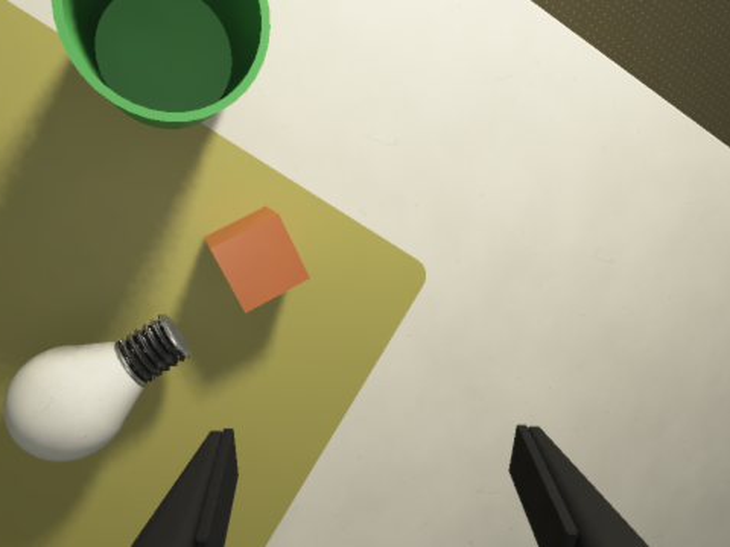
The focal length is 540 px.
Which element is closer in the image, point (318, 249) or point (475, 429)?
point (318, 249)

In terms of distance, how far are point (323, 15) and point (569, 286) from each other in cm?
23.1

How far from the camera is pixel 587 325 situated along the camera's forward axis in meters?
0.383

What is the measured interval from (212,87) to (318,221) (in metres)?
0.087

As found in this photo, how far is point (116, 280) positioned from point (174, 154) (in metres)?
0.070

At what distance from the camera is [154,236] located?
0.270m

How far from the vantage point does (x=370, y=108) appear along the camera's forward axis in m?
0.295

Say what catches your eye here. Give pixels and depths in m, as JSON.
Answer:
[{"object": "bulb", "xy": [87, 391], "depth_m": 0.231}, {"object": "block", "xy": [257, 257], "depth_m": 0.255}]

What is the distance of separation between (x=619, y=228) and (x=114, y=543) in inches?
14.53

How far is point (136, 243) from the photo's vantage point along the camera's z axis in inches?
10.56

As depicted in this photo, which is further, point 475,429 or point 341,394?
point 475,429

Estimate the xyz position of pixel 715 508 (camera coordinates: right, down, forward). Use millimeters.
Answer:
(300, 201, 478)

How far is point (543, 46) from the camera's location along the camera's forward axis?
0.323 metres

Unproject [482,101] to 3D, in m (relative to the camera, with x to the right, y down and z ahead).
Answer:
(0.068, -0.100, 0.318)

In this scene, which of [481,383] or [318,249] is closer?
[318,249]

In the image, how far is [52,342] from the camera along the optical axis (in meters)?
0.265

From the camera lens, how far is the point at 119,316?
0.273 metres

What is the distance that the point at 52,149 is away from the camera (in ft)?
0.809
